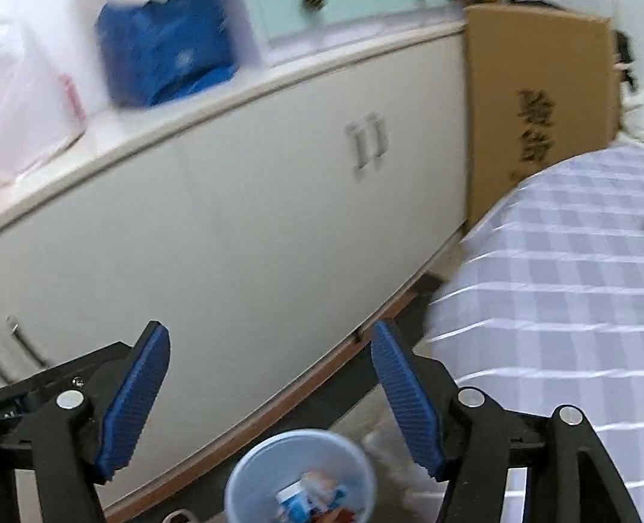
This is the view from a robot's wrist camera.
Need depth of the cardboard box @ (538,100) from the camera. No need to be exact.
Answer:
Looks like 82 centimeters.
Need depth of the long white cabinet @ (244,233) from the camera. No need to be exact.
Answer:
Looks like 62 centimeters.
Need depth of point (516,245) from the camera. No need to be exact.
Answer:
Looks like 25 centimeters.
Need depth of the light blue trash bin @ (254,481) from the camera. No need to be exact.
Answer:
Looks like 60 centimeters.
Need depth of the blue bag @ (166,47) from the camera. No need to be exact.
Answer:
Looks like 52 centimeters.
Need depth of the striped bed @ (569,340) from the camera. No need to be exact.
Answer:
Looks like 18 centimeters.
